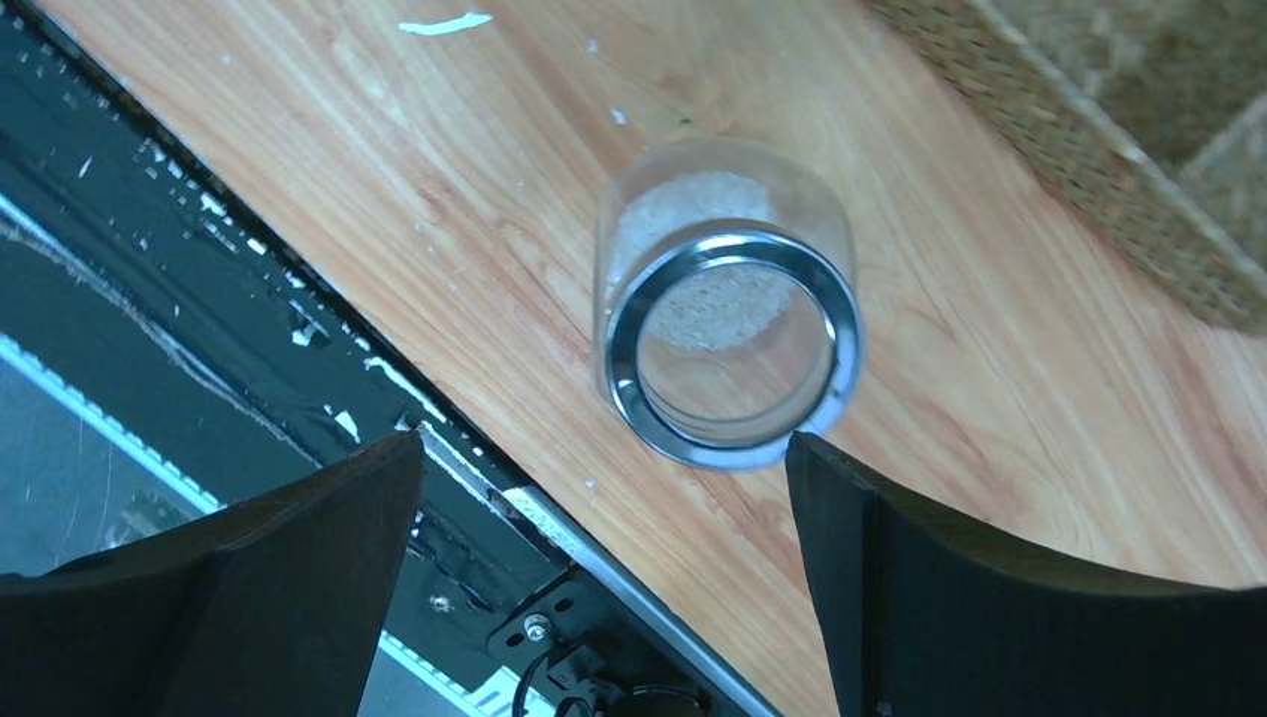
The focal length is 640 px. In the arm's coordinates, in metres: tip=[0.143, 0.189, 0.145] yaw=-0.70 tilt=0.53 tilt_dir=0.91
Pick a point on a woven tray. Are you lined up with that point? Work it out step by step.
Woven tray: pixel (1119, 82)
Where the gripper would land: (608, 396)
Error right in the picture ≈ 0.185 m
Error up in the picture ≈ 0.084 m
Picture right, in the arm's axes = (cos(yaw), sin(yaw)) = (cos(-0.70), sin(-0.70)) = (0.765, -0.644)
Picture up, in the arm's axes = (-sin(yaw), cos(yaw)) = (0.644, 0.765)
Move = error right × picture right + error up × picture up = 0.185 × (0.765, -0.644) + 0.084 × (0.644, 0.765) = (0.196, -0.055) m
Goal = tip + move = (0.143, 0.189) + (0.196, -0.055) = (0.339, 0.134) m
Length of the move = √(0.196² + (-0.055)²) = 0.204 m
Lined up (within 0.02 m)? 0.204 ≥ 0.02, so no
